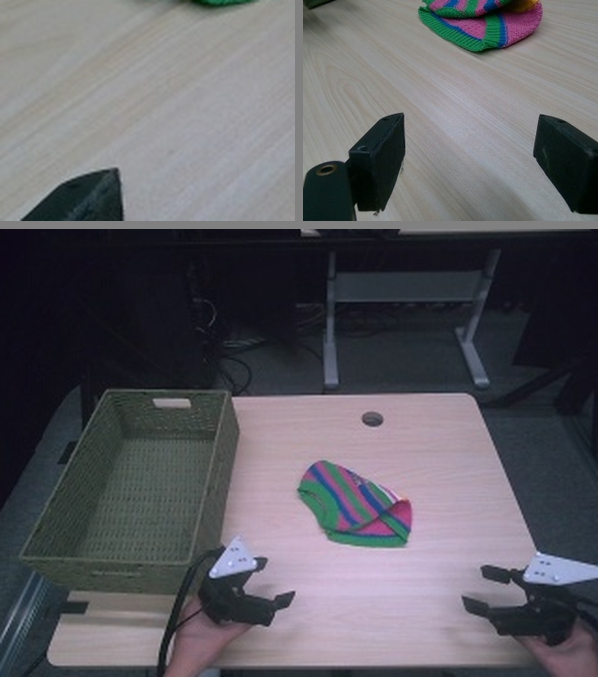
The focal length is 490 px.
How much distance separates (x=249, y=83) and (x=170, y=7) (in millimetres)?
53

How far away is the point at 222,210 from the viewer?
0.15 meters

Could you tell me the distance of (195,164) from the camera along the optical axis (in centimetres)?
16.3

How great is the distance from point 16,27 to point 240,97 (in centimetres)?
9.2

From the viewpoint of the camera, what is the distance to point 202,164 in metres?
0.16

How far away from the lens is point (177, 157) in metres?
0.17

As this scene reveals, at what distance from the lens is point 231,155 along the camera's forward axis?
0.17 meters

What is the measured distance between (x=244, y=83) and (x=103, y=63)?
2.12 inches

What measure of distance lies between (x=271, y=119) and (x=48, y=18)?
0.10 m

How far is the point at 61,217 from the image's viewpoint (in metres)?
0.08

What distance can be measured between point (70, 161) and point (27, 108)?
28mm

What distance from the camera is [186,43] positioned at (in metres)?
0.20

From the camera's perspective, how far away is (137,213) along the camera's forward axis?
6.00 inches

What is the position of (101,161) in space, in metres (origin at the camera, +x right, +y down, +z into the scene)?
(-0.014, 0.017, 0.165)

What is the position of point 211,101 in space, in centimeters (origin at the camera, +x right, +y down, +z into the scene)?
(2.4, -0.3, 18.1)

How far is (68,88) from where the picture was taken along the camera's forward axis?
188 millimetres

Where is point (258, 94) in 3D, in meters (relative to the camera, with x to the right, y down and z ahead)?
(0.042, -0.006, 0.182)
